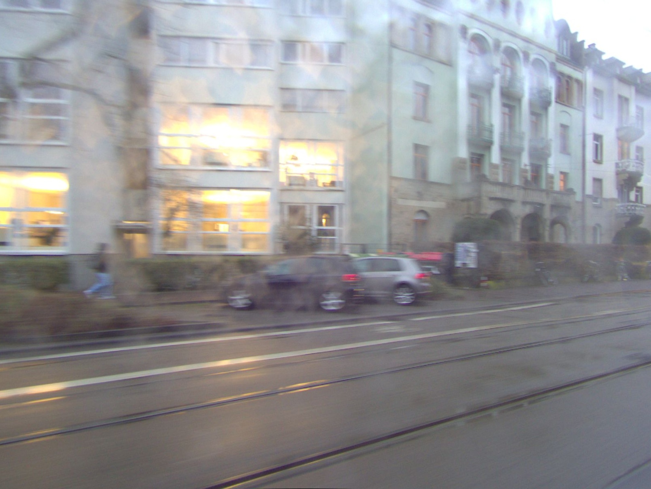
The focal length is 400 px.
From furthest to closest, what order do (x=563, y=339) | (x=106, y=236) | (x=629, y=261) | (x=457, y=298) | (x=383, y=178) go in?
(x=629, y=261)
(x=383, y=178)
(x=106, y=236)
(x=457, y=298)
(x=563, y=339)

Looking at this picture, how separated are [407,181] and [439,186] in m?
2.54

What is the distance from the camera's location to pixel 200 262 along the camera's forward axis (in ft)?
48.9

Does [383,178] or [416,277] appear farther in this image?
[383,178]

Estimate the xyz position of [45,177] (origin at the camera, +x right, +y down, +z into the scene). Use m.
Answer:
(-11.65, -2.67, 16.17)

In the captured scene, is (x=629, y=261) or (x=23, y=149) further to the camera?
(x=629, y=261)

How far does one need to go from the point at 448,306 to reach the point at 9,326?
10.3m

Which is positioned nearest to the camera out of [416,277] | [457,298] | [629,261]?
[416,277]

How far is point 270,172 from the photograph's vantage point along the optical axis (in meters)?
18.4

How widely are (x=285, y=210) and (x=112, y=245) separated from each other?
9918mm

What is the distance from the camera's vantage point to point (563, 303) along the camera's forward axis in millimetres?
12519

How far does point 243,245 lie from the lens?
18.4 meters

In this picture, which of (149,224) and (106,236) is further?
(149,224)

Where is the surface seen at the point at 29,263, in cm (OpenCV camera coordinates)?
(-926, 56, 1211)

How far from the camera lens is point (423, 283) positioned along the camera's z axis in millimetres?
12098

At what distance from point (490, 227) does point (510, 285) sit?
287cm

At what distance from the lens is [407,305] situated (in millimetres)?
11596

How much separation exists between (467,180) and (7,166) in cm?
2182

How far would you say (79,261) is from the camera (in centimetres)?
1437

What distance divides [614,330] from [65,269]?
1540 cm

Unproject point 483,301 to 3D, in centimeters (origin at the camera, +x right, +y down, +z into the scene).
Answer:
(497, 173, 1288)

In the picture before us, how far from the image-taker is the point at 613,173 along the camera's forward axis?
34930 millimetres

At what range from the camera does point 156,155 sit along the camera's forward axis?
18.0 m
